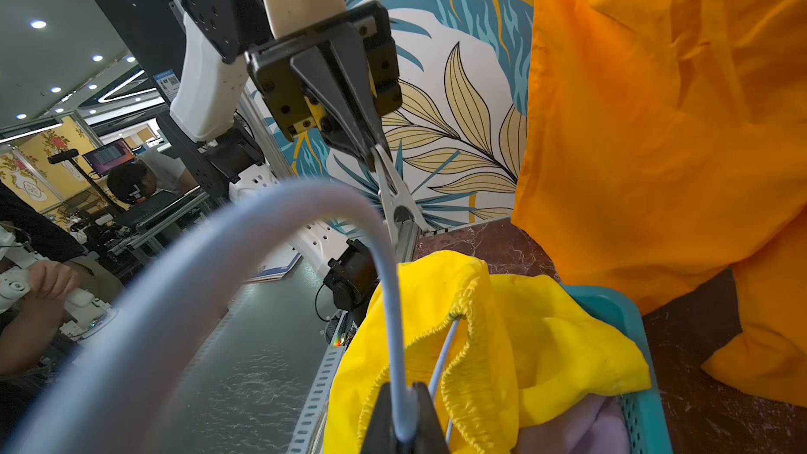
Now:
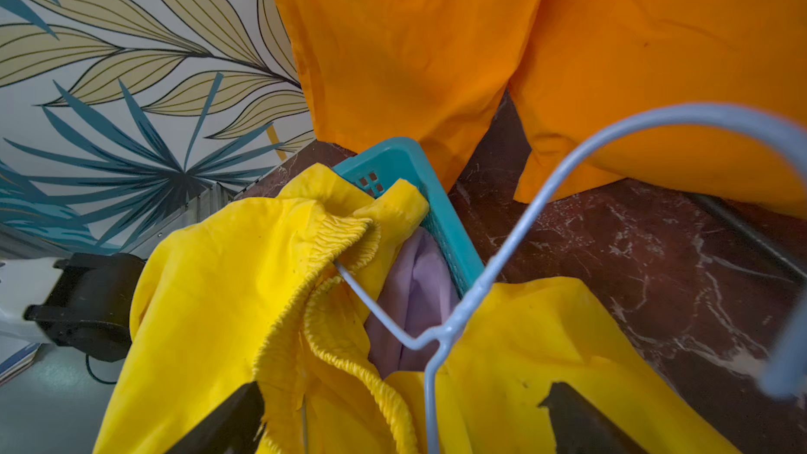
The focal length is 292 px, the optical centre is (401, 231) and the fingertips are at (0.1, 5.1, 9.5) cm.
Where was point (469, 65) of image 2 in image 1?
[691, 232]
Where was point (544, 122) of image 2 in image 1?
[766, 316]
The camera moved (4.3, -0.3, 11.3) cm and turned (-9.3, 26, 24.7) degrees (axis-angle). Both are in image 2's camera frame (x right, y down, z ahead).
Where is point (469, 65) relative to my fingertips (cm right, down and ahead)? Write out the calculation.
Match in image 1: (691, 232)
Lens distortion: small, but non-square pixels can throw off triangulation
Depth ~ 27.1 cm
Right of the camera ~ 6.3 cm
Down from the camera ~ -14.3 cm
From the fingertips = (right, down, depth) - fingertips = (6.3, -14.3, 27.1) - (0.1, 5.1, 9.5) = (6.2, -19.4, 17.6) cm
Is that point where the fingertips would close? no
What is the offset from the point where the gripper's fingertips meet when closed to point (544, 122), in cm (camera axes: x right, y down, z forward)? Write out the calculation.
Match in image 1: (766, 316)
Lens distortion: small, but non-square pixels can throw off triangulation
Depth ~ 26.4 cm
Right of the camera ~ 12.9 cm
Down from the camera ~ -9.2 cm
From the fingertips = (right, down, depth) - fingertips = (12.9, -9.2, 26.4) - (0.1, 5.1, 9.5) = (12.8, -14.3, 16.9) cm
Is that point where the fingertips would close? no
